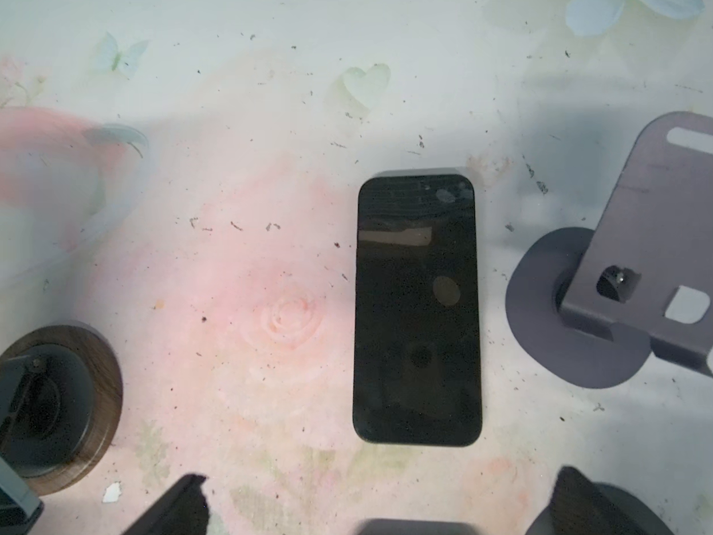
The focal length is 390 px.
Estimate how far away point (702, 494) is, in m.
0.199
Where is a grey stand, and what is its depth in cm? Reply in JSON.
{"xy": [701, 216], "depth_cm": 14.4}
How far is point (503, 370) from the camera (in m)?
0.222
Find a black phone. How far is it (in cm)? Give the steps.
Pixel: (418, 352)
Edges: (355, 310), (477, 310)
Size in pixels = 477 - 355 = 122 px
Real size: about 7.1 cm
Depth = focal length * real size / size in pixels = 390 * 7.1 / 122 = 22.7 cm
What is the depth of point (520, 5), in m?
0.274
